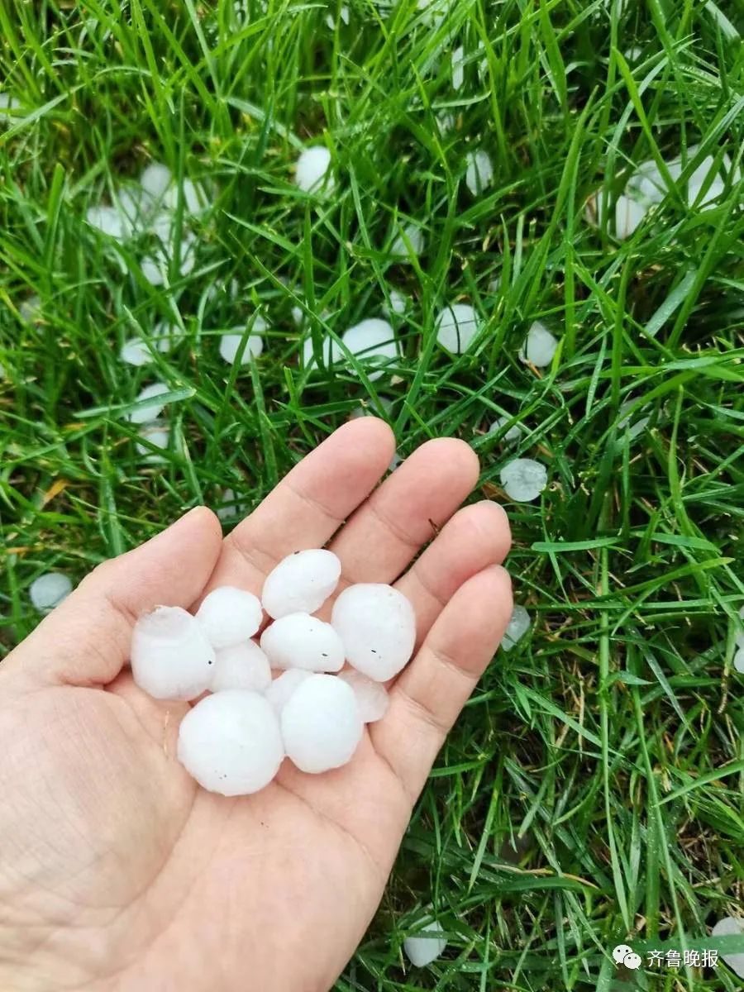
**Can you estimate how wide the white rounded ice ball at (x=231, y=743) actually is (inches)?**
1.1 inches

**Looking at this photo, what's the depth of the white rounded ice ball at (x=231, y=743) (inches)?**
14.8 inches

